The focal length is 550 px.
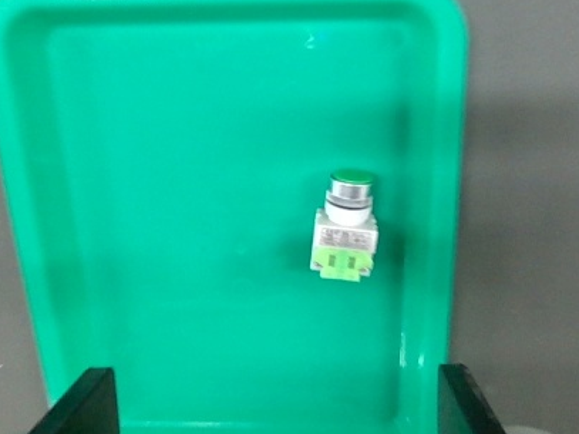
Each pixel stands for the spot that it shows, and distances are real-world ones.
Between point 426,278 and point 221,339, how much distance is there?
0.488 ft

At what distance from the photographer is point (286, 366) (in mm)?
393

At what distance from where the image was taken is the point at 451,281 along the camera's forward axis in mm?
332

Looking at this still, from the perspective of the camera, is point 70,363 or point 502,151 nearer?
point 502,151

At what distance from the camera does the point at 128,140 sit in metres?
0.34

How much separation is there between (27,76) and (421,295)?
26.6cm

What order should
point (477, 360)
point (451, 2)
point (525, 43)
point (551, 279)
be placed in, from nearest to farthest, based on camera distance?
1. point (451, 2)
2. point (525, 43)
3. point (551, 279)
4. point (477, 360)

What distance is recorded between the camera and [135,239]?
365 millimetres

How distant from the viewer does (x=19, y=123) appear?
315 mm

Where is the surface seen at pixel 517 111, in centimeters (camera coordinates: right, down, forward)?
(13.6, -6.3, 32.0)

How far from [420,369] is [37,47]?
0.30 m

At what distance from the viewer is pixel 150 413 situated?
415 millimetres

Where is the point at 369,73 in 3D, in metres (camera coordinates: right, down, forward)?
(0.047, -0.084, 0.317)

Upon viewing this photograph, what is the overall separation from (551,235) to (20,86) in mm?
332

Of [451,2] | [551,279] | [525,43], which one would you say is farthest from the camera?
[551,279]

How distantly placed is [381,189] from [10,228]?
0.798 ft

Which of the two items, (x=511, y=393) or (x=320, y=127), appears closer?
(x=320, y=127)

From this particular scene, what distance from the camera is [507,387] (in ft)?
1.28

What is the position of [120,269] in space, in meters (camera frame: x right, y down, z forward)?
(-0.112, 0.035, 0.373)

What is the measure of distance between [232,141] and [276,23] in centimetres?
7.5

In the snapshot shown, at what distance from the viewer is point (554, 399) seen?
1.280 ft

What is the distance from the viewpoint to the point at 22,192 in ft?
1.07

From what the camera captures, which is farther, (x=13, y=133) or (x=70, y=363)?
(x=70, y=363)
